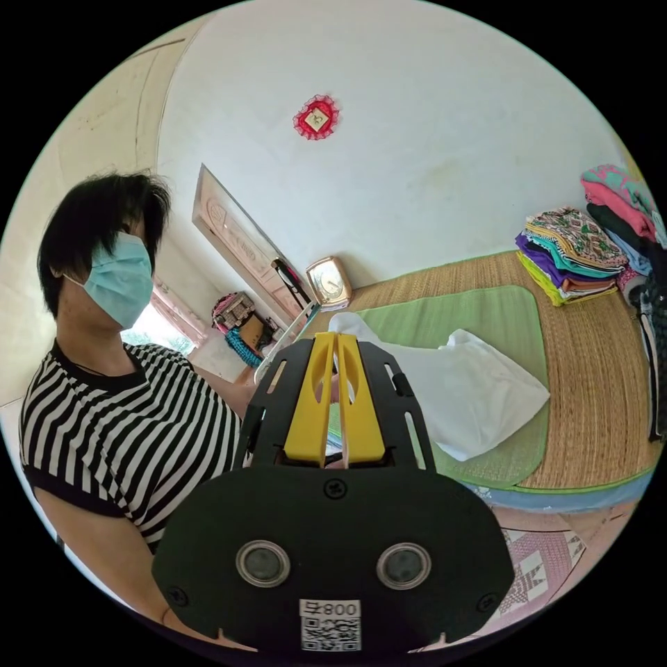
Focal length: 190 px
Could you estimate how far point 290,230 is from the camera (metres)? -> From where the picture was taken, point 290,230 is about 1.22m away.
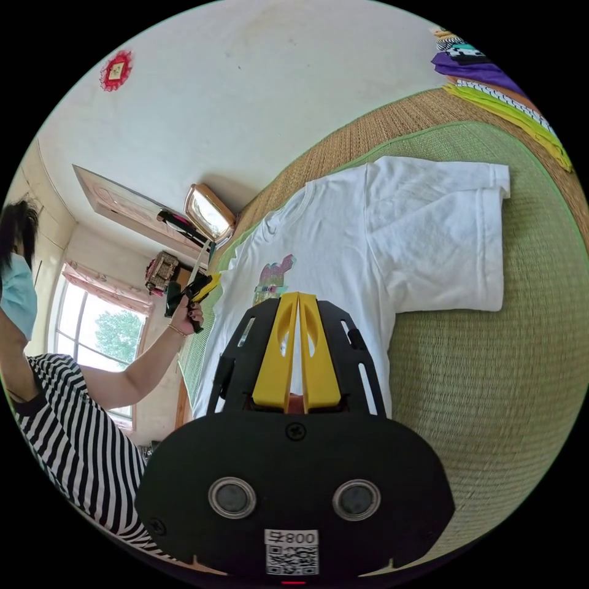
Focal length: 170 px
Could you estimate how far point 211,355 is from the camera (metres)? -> From where the picture was taken, point 211,355 is about 0.47m away.
